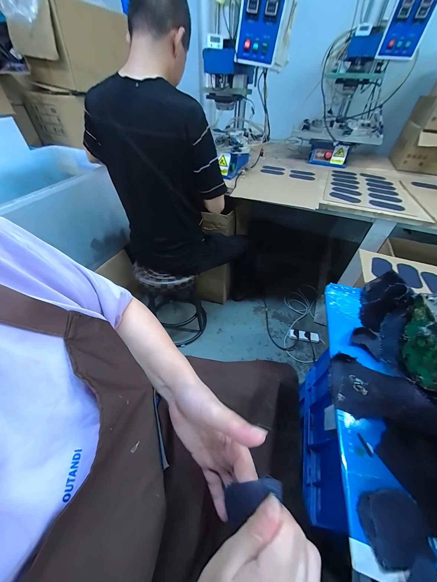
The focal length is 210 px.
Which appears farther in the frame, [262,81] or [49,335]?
[262,81]

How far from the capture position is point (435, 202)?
1.029 m

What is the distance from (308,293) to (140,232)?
1.245m

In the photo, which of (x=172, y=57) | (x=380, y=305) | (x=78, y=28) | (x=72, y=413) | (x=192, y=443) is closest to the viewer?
(x=72, y=413)

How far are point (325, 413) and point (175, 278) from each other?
717mm

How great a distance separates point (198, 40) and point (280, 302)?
69.22 inches

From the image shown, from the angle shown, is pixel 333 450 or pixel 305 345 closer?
pixel 333 450

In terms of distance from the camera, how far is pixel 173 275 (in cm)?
95.9

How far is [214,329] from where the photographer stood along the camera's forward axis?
1.302 m

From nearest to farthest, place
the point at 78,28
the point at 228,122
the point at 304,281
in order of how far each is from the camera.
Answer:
the point at 78,28 → the point at 228,122 → the point at 304,281

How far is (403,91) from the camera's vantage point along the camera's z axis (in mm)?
1298

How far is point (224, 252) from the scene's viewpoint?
1.079 m

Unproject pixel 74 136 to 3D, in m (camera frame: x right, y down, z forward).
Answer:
(-0.757, -0.807, 1.108)

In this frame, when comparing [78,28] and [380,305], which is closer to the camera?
[380,305]

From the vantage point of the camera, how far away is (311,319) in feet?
4.486

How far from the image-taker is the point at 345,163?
1.319 meters

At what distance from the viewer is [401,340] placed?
25.0cm

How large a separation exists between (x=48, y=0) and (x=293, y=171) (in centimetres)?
120.9

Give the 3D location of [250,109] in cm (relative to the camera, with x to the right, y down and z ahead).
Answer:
(15.4, -86.0, 100.2)

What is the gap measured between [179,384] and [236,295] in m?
1.296

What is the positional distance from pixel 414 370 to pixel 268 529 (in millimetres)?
204

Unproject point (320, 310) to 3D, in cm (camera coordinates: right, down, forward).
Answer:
(65.3, 12.2, 135.7)

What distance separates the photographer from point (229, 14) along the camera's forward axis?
78.0cm
